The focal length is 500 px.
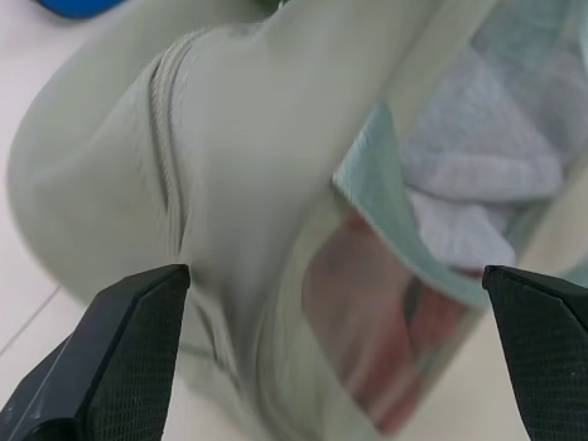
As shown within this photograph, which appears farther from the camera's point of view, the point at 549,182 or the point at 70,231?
the point at 549,182

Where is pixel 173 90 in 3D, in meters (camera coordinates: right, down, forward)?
(-0.023, -0.025, 0.097)

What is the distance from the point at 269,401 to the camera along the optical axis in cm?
11.3

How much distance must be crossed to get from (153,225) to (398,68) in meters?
0.062

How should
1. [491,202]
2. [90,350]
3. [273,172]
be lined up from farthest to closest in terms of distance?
[491,202]
[273,172]
[90,350]

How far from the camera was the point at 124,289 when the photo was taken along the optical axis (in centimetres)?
8.2

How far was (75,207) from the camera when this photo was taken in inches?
4.31

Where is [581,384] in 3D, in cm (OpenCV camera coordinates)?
(4.1, 2.3, 6.9)

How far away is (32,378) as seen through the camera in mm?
64

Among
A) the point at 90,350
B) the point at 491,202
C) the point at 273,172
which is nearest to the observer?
the point at 90,350

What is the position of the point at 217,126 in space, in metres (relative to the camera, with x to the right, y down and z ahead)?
(-0.014, -0.017, 0.093)

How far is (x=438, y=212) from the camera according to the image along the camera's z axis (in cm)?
19.5

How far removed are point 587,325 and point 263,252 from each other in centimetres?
5.3

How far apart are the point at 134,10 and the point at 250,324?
0.284 feet

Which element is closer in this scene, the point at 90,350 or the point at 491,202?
the point at 90,350

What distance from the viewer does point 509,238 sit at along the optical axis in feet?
0.649

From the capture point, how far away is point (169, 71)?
99 mm

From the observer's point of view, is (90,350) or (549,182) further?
(549,182)

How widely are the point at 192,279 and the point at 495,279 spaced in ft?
0.205

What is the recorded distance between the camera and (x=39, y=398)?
5.8cm

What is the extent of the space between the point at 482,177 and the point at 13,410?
0.605 feet

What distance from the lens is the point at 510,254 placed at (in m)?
0.191
